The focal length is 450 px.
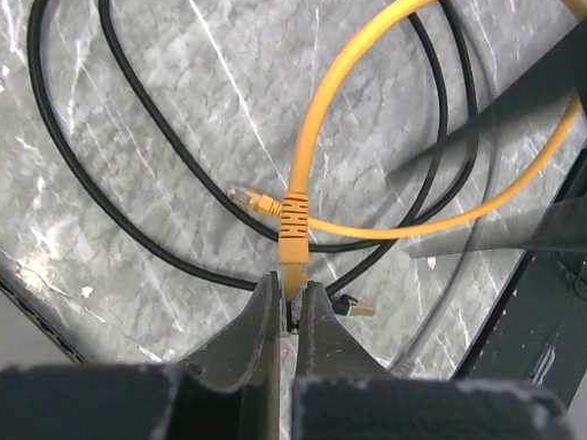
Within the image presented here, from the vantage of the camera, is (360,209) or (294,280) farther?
(360,209)

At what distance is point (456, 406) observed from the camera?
0.104ft

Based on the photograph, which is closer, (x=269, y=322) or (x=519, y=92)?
(x=269, y=322)

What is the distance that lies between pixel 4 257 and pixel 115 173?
7.4 cm

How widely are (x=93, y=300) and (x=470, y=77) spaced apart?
327 millimetres

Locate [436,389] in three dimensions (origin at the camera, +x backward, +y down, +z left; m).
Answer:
(-0.032, 0.013, -0.011)

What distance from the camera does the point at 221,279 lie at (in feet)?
0.915

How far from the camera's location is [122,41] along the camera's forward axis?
0.918 feet

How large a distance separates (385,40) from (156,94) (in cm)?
17.8

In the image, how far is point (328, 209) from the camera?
0.321m

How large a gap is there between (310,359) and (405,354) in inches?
10.91

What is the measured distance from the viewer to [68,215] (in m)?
0.263

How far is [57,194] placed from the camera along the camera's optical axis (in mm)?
262

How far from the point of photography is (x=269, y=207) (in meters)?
0.291

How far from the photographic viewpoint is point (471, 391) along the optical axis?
0.032 meters

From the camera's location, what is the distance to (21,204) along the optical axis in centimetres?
25.6

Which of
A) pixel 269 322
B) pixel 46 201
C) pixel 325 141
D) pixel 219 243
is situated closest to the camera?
pixel 269 322

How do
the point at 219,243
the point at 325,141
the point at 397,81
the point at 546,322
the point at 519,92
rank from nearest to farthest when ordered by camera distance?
the point at 519,92 → the point at 219,243 → the point at 325,141 → the point at 397,81 → the point at 546,322

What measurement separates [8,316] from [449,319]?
29.6cm

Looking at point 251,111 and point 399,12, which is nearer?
point 399,12

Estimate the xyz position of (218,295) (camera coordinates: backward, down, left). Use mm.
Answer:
(-289, 48, 48)

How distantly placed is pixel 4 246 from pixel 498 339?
1.180 ft

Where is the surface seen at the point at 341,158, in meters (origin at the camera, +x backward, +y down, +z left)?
(-0.326, -0.044, -0.035)
